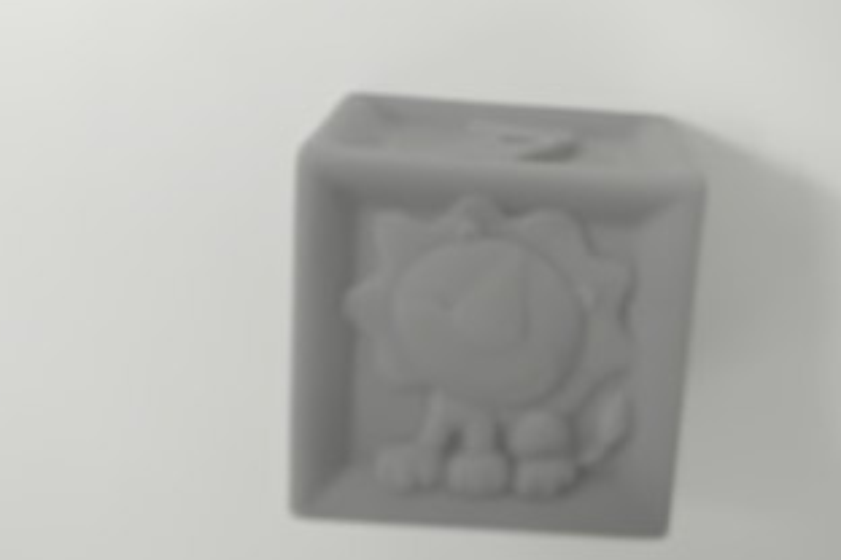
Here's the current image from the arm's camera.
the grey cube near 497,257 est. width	0.053 m
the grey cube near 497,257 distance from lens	0.184 m
